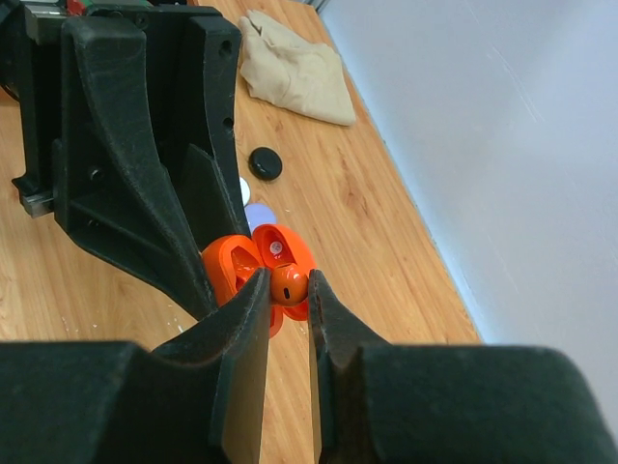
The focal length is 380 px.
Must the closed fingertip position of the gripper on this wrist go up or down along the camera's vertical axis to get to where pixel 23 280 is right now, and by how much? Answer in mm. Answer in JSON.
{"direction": "down", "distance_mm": 25}

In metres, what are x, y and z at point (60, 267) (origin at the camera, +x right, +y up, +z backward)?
(-0.226, -0.035, -0.342)

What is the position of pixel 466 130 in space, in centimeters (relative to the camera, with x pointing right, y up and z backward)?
(27.9, 17.1, -65.0)

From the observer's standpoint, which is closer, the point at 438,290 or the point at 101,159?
the point at 101,159

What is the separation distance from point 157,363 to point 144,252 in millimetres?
139

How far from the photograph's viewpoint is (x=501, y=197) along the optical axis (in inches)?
24.87

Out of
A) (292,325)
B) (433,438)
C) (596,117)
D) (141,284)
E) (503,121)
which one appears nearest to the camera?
(433,438)

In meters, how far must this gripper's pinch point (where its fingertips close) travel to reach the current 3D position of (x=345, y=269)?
0.41

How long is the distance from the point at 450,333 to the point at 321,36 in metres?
0.62

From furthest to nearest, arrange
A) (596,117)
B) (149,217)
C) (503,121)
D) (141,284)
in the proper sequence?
(503,121), (596,117), (141,284), (149,217)

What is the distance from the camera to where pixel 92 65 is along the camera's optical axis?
113 mm

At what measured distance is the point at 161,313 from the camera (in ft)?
1.24

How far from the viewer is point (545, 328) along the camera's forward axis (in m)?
0.62

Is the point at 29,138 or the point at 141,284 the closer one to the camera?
the point at 29,138

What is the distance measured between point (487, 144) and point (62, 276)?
0.63m

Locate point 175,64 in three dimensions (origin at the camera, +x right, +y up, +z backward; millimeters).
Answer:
(-54, 68, -153)

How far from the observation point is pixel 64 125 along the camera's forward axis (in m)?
0.13

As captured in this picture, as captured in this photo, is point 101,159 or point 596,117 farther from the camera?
point 596,117

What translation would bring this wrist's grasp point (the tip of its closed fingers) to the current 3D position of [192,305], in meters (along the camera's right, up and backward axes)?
(-0.044, -0.014, -0.017)

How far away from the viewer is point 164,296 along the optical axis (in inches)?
15.19

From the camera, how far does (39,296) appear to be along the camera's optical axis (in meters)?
0.32

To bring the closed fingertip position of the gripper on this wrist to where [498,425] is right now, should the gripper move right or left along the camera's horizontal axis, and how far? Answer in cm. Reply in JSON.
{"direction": "right", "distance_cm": 2.2}

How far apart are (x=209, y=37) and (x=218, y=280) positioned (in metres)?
0.10

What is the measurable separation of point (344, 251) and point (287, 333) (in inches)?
6.43

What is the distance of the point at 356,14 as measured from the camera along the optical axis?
75.7 centimetres

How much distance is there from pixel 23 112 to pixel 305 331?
38.3cm

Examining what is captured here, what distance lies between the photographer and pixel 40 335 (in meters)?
0.31
